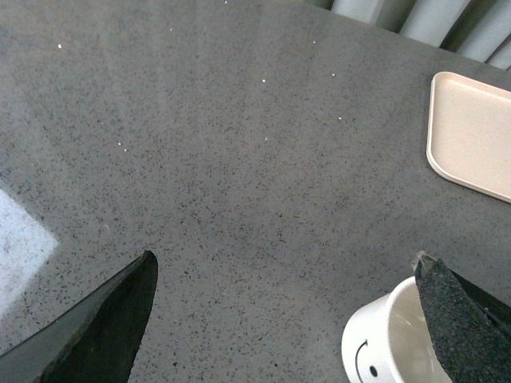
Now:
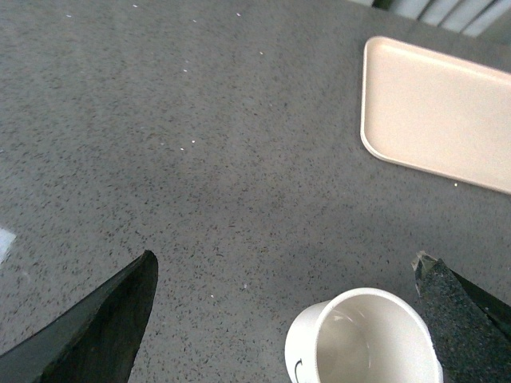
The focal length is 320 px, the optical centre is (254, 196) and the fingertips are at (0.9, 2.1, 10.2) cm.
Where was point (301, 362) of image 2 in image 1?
[366, 343]
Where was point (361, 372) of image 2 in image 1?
[424, 376]
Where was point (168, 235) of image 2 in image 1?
[235, 215]
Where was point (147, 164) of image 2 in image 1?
[222, 151]
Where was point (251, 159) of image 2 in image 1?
[318, 161]
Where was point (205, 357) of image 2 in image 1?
[260, 334]
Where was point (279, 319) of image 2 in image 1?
[336, 312]
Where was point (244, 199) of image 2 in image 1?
[310, 195]
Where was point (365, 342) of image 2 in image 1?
[425, 347]
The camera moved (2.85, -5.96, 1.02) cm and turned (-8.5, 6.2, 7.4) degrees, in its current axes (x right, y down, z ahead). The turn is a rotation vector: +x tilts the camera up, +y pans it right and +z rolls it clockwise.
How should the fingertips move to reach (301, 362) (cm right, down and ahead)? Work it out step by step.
Match in image 1: (366, 343)
Lens distortion: small
Without the rotation = (366, 343) rotated by (8.5, -6.2, -7.4) degrees = (337, 273)
Shift in y = 273 - 362 = -89 px
Pixels from centre = 273 - 196 = 77 px
Depth = (focal length × move down - pixels from centre × move ahead) / shift = (320 × (-5.96) - 77 × 1.02) / (-89) = (-1907.2 - 78.54) / (-89) = -1985.74 / (-89) = 22.3 cm
Right of the camera ≈ 3.3 cm
Down from the camera ≈ 11.7 cm
From the fingertips = (right, down, depth) - fingertips = (3.3, 11.7, 22.3) - (0.9, 2.1, 10.2) = (2.4, 9.6, 12.1) cm
Between the fingers? no
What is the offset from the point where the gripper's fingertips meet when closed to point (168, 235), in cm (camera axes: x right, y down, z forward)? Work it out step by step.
Match in image 1: (235, 215)
Lens distortion: small
Without the rotation = (235, 215) rotated by (8.5, -6.2, -7.4) degrees = (199, 172)
Shift in y = 172 - 235 = -63 px
Pixels from centre = 172 - 196 = -24 px
Depth = (focal length × move down - pixels from centre × move ahead) / shift = (320 × (-5.96) - (-24) × 1.02) / (-63) = (-1907.2 - (-24.48)) / (-63) = -1882.72 / (-63) = 29.9 cm
Right of the camera = (x - centre x) × depth / focal length = (168 - 254) × 29.9 / 320 = -8.0 cm
Down from the camera = (y - centre y) × depth / focal length = (235 - 196) × 29.9 / 320 = 3.6 cm
From the fingertips = (right, down, depth) - fingertips = (-8.0, 3.6, 29.9) - (0.9, 2.1, 10.2) = (-8.9, 1.5, 19.7) cm
Between the fingers? no
